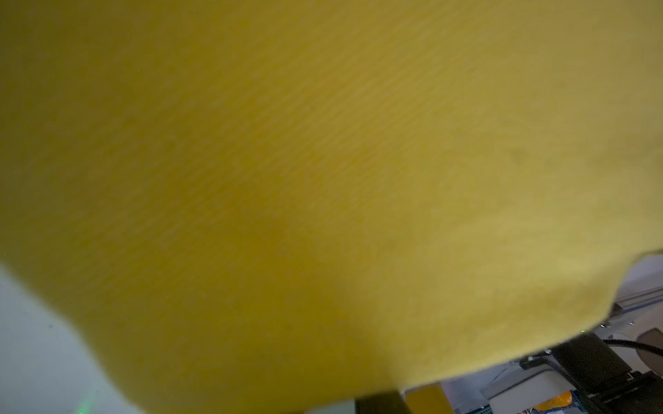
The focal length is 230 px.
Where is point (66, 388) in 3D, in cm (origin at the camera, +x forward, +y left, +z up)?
(14.8, 17.0, -10.9)

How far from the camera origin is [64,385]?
145mm

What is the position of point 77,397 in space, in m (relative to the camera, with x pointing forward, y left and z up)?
(0.157, 0.172, -0.121)

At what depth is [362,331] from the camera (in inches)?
2.91

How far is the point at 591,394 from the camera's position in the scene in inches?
11.70

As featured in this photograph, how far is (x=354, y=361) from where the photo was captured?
7.1 cm

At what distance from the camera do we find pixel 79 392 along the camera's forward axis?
0.506 feet

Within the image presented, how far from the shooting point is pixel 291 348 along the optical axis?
2.82 inches

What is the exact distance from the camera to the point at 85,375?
145mm

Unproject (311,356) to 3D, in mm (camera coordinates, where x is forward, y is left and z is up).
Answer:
(72, 6, -43)

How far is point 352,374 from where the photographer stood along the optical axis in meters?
0.070

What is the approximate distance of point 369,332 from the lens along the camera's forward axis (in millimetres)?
74
